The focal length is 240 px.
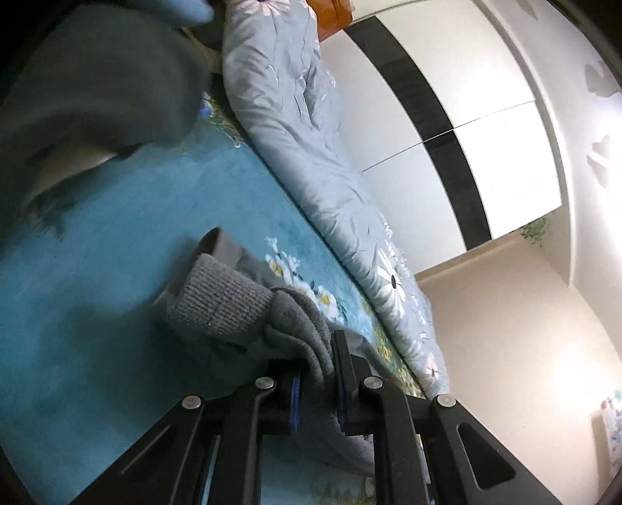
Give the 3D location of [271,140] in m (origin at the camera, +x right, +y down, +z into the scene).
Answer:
(-0.093, -0.288, 0.451)

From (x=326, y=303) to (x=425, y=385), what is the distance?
0.673 meters

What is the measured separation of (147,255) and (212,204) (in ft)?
0.447

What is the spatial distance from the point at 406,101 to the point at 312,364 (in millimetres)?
1814

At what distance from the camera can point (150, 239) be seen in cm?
20.0

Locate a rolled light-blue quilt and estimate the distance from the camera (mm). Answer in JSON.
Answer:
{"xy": [303, 136], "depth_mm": 538}

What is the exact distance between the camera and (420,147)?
143.0 centimetres

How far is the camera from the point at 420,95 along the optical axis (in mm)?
1203

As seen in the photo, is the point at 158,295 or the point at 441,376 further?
the point at 441,376

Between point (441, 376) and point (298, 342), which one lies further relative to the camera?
point (441, 376)

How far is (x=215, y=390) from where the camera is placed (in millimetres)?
199

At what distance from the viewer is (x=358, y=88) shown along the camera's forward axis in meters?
1.262

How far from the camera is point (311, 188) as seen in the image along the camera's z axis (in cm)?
51.8

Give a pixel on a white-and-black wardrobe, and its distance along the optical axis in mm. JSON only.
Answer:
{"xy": [447, 117], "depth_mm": 1242}

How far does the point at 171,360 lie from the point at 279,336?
15.2 cm

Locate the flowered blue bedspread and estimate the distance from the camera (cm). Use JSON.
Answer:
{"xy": [117, 253], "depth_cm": 16.1}

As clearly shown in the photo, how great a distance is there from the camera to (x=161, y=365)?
0.539 ft

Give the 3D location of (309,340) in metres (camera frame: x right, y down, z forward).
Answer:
(-0.002, 0.026, 0.091)

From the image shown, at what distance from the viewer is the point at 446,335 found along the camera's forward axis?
8.197 feet
